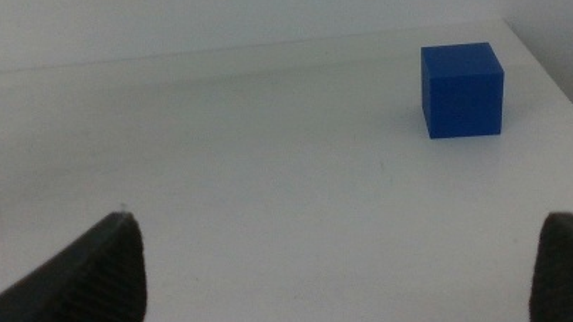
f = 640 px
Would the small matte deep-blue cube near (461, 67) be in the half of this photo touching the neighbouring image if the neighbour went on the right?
Yes.

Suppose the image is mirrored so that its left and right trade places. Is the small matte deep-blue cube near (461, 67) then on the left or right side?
Left.

